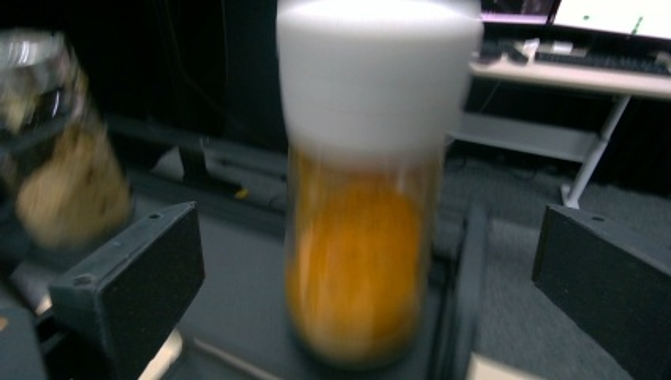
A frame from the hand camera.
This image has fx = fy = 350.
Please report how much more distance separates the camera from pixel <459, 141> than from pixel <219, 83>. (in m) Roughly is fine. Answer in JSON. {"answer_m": 0.5}
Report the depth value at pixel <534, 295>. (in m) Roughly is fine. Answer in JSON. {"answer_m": 1.4}
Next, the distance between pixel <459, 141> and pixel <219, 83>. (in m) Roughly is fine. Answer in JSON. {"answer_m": 1.5}
